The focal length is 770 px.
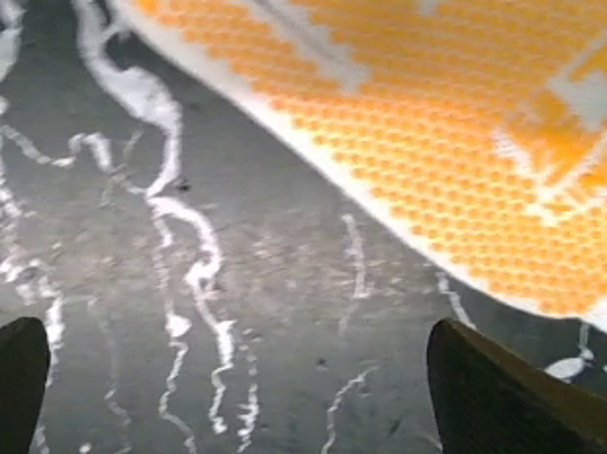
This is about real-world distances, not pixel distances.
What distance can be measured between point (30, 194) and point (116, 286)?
3.7 cm

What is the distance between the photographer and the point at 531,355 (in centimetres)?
22.9

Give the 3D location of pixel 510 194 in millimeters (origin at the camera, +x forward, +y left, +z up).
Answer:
(201, -53, 8)

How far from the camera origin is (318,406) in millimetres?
241

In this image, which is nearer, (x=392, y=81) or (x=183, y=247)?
(x=392, y=81)

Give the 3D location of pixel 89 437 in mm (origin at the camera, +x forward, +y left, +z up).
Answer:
(251, 72, -70)

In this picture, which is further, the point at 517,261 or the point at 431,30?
the point at 517,261

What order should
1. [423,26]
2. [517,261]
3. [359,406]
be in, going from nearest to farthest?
[423,26], [517,261], [359,406]

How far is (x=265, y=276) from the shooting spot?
225 mm

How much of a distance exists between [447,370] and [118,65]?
121 mm

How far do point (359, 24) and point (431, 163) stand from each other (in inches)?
1.60

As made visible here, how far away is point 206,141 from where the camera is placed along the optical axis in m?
0.210

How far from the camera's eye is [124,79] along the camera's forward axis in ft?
0.673

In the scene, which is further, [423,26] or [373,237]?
[373,237]

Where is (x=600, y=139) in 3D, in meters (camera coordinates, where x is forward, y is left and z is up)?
(0.197, -0.074, 0.022)

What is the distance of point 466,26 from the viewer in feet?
0.623

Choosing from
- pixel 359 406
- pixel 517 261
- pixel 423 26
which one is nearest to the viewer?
pixel 423 26

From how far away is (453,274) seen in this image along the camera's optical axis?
220mm

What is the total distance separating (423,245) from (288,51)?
0.063m

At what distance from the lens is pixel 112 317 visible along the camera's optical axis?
0.764 feet

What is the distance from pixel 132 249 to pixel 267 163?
49 mm

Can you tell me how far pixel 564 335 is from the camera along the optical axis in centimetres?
22.6
